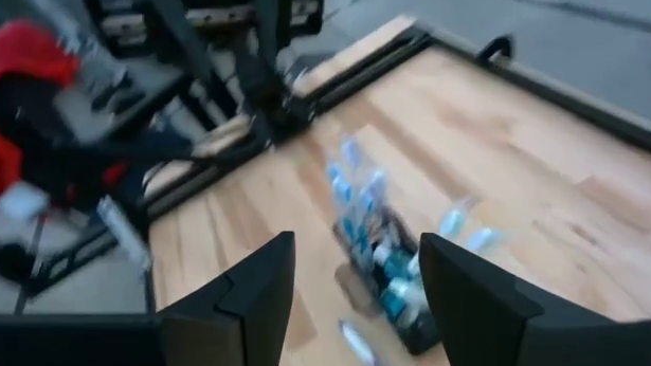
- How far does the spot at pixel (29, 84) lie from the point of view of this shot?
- about 126.8 centimetres
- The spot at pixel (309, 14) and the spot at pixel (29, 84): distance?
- about 146.6 centimetres
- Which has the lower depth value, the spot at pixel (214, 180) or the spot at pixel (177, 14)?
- the spot at pixel (177, 14)
